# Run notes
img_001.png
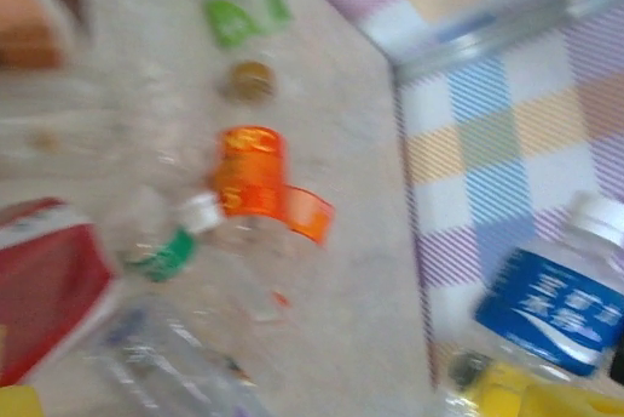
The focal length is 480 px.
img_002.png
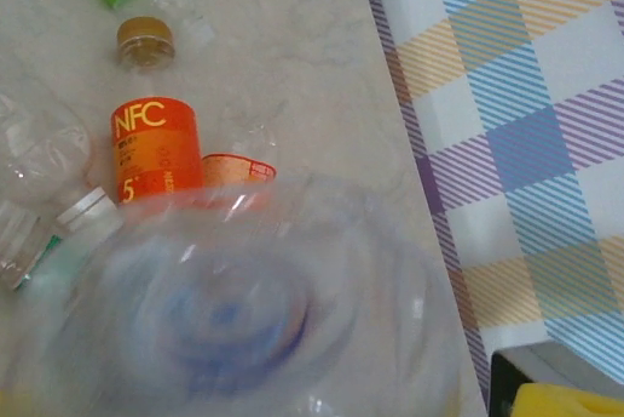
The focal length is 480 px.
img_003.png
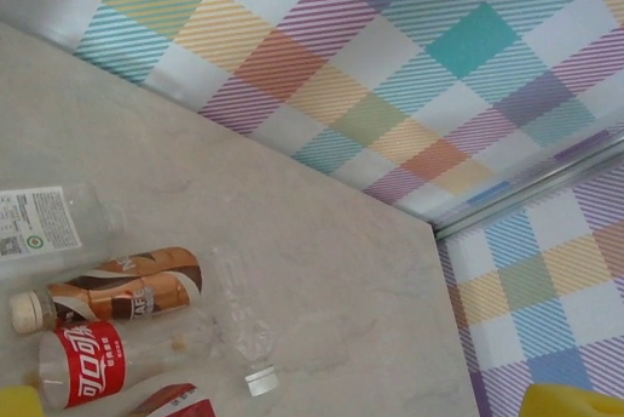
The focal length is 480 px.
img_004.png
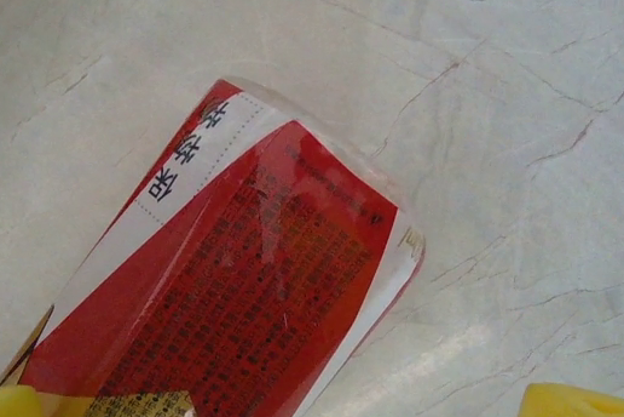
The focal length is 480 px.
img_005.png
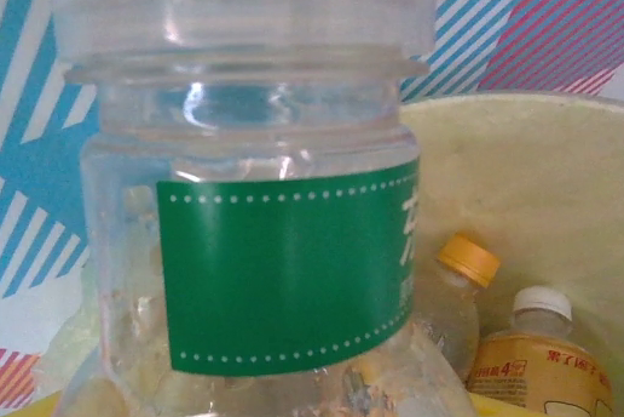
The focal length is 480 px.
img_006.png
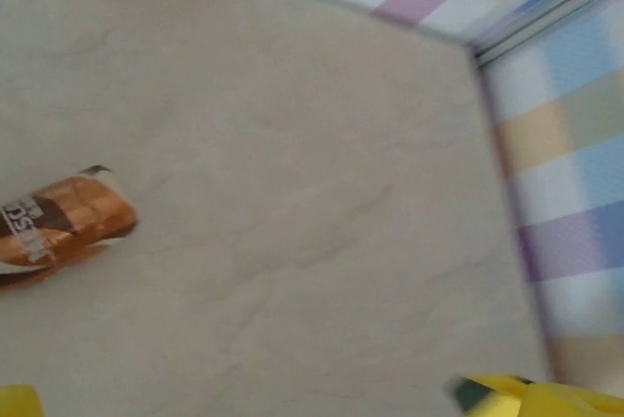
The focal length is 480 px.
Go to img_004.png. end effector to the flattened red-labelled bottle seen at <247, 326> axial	0.9 centimetres
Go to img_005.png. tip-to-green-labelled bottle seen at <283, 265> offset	Right: 0.0 centimetres; up: 3.8 centimetres; back: 0.8 centimetres
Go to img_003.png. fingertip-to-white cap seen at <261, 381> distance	40.7 centimetres
